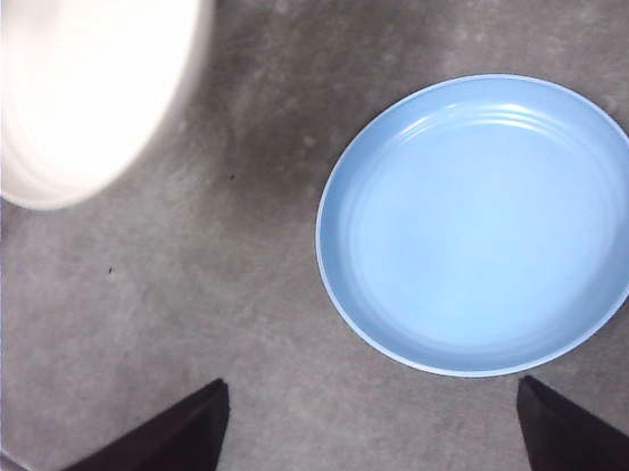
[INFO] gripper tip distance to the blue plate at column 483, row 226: 22 cm
